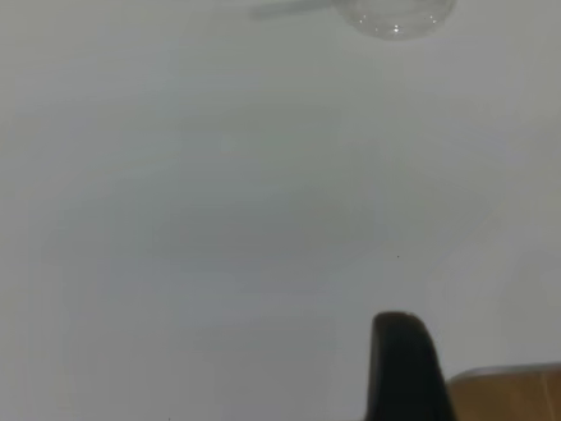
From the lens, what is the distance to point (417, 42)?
55.1cm

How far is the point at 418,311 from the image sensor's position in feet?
1.562

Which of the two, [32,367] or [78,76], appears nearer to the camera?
[32,367]

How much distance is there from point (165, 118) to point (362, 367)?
0.211 meters

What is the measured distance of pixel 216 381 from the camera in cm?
46.1

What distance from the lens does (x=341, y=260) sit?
48.9cm

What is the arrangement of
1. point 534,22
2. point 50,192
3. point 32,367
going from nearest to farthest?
point 32,367
point 50,192
point 534,22

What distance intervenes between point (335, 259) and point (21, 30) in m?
0.281

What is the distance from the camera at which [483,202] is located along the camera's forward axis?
50.3 centimetres

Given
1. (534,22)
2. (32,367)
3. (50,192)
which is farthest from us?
(534,22)

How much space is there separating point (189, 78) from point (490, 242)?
22.9 cm

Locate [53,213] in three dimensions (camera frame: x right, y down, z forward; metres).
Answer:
(-0.146, 0.002, 0.503)

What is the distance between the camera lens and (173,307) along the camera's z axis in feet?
1.569

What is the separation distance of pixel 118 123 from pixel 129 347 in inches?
6.06

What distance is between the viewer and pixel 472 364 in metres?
0.464

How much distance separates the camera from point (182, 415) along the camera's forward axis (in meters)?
0.454

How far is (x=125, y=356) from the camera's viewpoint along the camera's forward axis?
0.467 meters

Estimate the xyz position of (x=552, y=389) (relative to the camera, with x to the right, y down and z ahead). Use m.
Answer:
(0.389, 0.256, 1.144)

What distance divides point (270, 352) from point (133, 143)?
16.8 cm

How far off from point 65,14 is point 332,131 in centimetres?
21.4

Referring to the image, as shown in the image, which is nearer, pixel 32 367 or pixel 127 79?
pixel 32 367

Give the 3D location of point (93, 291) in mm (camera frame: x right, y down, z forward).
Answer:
(-115, 50, 483)
